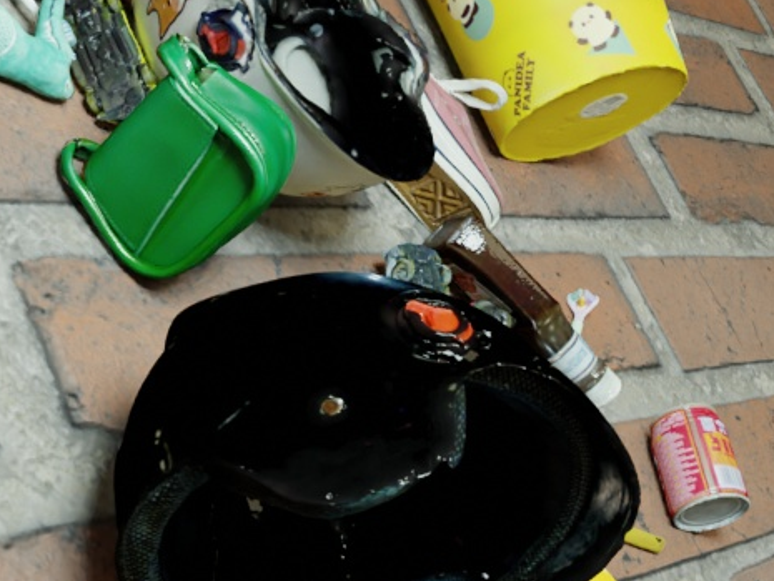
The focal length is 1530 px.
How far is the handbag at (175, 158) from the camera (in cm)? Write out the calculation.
Edges: (265, 96), (113, 255)
Actual size: about 13.9 cm
Apparent size = sqrt((265 - 113)^2 + (255 - 96)^2) = 220 px
Depth = focal length * actual size / apparent size = 1530 * 13.9 / 220 = 96.7 cm
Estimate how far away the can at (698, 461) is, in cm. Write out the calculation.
Edges: (680, 407), (715, 530)
Actual size: about 11.0 cm
Apparent size = sqrt((715 - 680)^2 + (530 - 407)^2) = 128 px
Depth = focal length * actual size / apparent size = 1530 * 11.0 / 128 = 131.5 cm
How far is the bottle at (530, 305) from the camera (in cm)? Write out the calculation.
Edges: (443, 223), (620, 392)
Actual size: about 19.7 cm
Apparent size = sqrt((620 - 443)^2 + (392 - 223)^2) = 245 px
Depth = focal length * actual size / apparent size = 1530 * 19.7 / 245 = 123.0 cm
